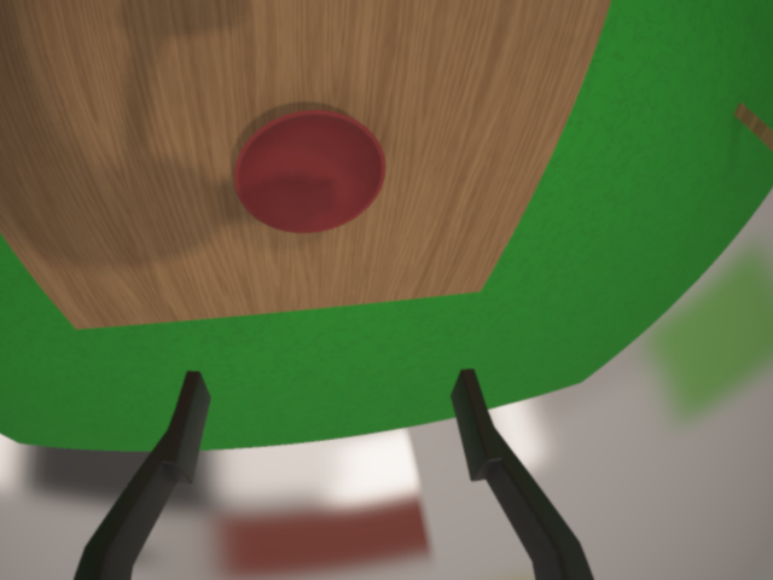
From the fingertips, the nearer of the spot at pixel (492, 126) and the spot at pixel (329, 141) is the spot at pixel (329, 141).
Counting only the direction the gripper points, the bowl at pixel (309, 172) is ahead of the jaw tips by 7.2 inches.
Compared with the fingertips, the bowl sits off to the side by 0.6 inches left.
The spot at pixel (198, 164) is located 7.8 inches from the end effector's fingertips.
